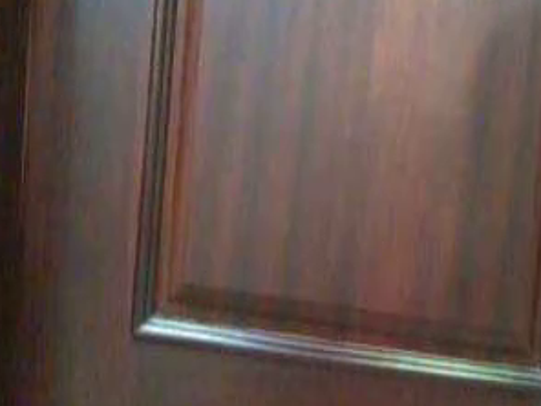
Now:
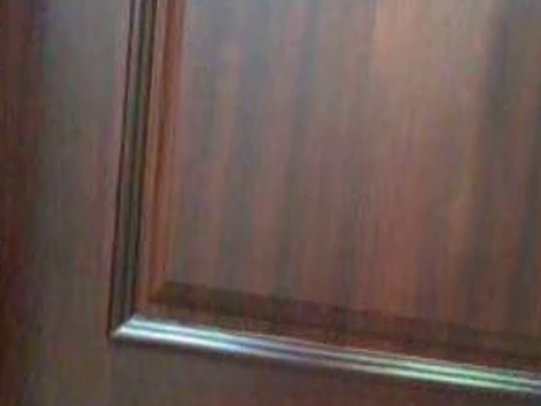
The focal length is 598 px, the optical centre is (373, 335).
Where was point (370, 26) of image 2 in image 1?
[368, 52]
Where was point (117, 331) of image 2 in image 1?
[140, 329]
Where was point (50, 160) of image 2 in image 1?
[79, 174]
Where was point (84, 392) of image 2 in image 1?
[110, 384]
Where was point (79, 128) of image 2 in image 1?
[105, 146]
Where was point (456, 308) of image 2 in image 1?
[446, 307]
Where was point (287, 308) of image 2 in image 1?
[294, 307]
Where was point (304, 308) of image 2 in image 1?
[309, 307]
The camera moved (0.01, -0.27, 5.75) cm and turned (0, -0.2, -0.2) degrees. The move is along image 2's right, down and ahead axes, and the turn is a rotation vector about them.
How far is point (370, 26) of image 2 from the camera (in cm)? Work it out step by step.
Same point in image 1: (368, 52)
Lens distortion: small, but non-square pixels can throw off triangulation
Depth ≈ 55.0 cm
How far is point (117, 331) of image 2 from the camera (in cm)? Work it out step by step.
Same point in image 1: (140, 329)
Lens distortion: small
Corrected for the turn = (140, 329) rotated by (0, 0.2, 0.2) degrees = (142, 328)
Shift in x = 142 - 117 = 25 px
Pixels from centre = 142 - 373 = -231 px
Depth = (focal length · move right - pixels from centre · move ahead) / shift = (598 · 0.01 - (-231) · 5.75) / 25 = (5.98 - (-1328.25)) / 25 = 1334.23 / 25 = 53.4 cm
